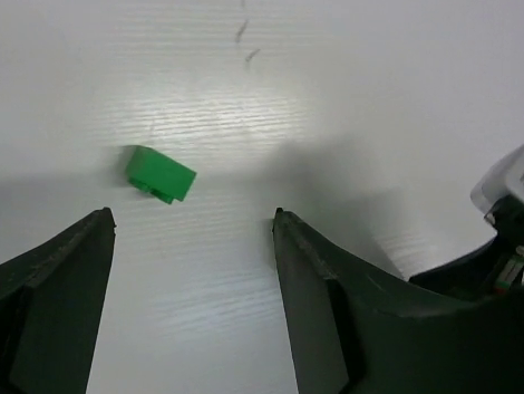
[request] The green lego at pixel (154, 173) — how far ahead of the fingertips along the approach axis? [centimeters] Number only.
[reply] 7
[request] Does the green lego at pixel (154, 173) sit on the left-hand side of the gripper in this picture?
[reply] Yes
